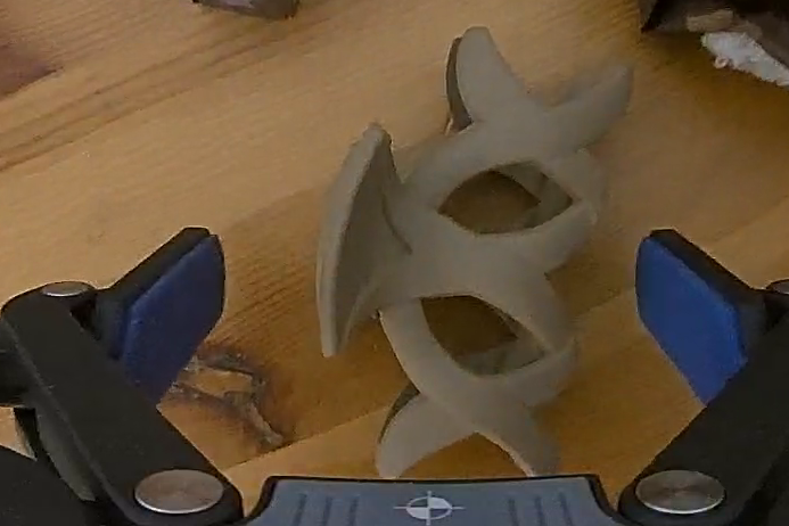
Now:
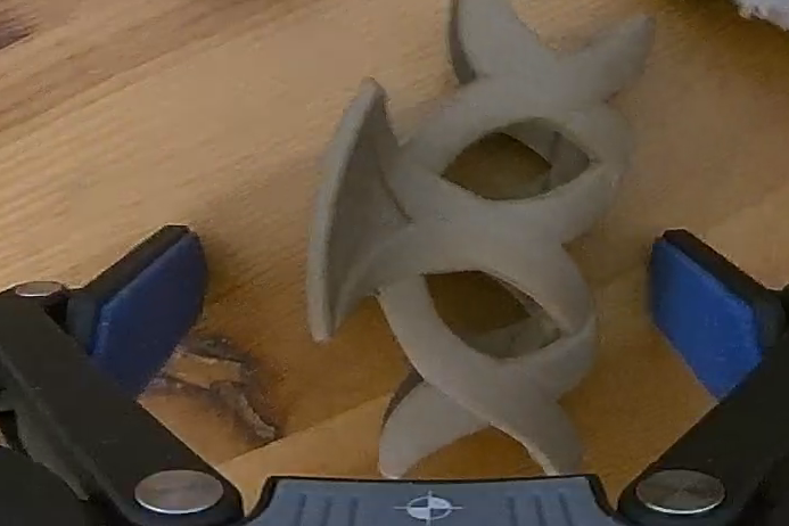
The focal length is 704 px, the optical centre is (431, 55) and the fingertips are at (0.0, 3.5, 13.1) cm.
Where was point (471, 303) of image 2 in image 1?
[463, 325]
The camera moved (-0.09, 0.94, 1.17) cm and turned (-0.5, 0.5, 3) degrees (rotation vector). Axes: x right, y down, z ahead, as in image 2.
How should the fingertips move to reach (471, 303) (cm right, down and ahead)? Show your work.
In image 1: (463, 325)
Lens distortion: too large to triangulate
Depth by eye ≈ 12.5 cm
Right of the camera ≈ 0.7 cm
Down from the camera ≈ 4.6 cm
From the fingertips = (right, down, depth) - fingertips = (0.7, 4.6, 12.5) - (0.0, 3.5, 13.1) = (0.7, 1.1, -0.6) cm
Would closing now pinch that exact spot? yes
